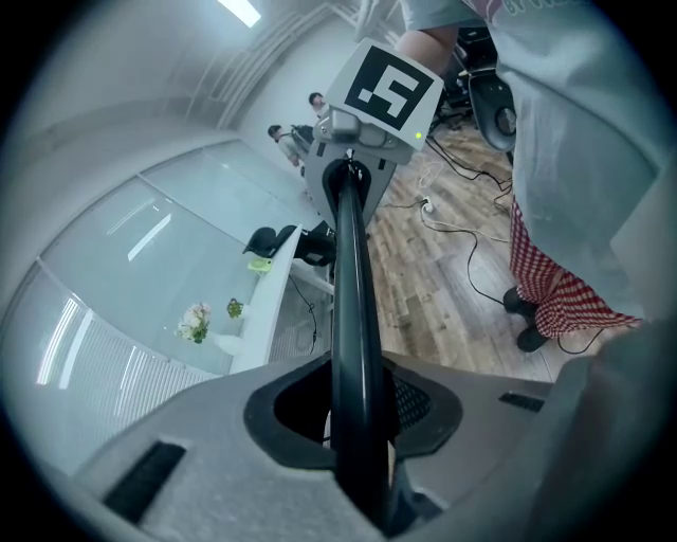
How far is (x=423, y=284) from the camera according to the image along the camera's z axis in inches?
42.42

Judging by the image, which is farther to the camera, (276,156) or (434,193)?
(276,156)

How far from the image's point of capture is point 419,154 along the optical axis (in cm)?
192.0

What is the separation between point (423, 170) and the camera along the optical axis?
167.3 centimetres

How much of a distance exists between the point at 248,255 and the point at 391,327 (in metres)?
1.380

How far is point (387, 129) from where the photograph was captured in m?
0.105

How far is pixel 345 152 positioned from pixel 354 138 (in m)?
0.019

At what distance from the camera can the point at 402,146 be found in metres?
0.131

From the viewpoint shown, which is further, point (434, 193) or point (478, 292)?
point (434, 193)

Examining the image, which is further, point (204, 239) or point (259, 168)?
point (259, 168)

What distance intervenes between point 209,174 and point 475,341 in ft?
9.414

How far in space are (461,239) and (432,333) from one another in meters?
0.697

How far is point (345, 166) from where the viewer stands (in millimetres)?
172

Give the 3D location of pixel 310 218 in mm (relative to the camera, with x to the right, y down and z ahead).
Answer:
(-543, -867, 2570)

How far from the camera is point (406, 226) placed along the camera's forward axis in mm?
1482

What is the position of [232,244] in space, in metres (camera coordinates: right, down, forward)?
(-1.010, -0.240, 1.276)

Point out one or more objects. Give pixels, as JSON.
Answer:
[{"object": "keyboard", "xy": [352, 308]}]

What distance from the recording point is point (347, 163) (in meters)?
0.167
